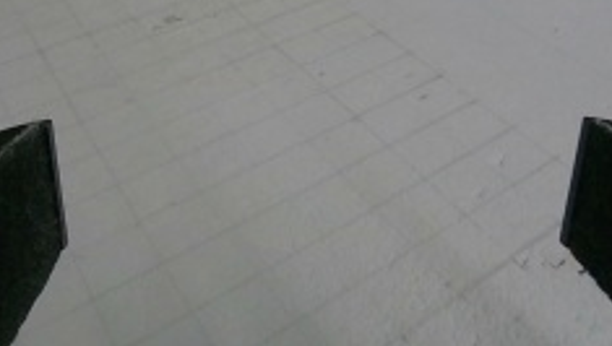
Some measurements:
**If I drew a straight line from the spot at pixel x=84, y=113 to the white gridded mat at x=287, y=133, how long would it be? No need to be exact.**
Estimated: 0.08 meters.

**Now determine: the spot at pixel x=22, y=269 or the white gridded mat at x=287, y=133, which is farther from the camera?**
The white gridded mat at x=287, y=133 lies farther out.

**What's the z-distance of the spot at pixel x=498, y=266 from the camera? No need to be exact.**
0.19 meters or so.

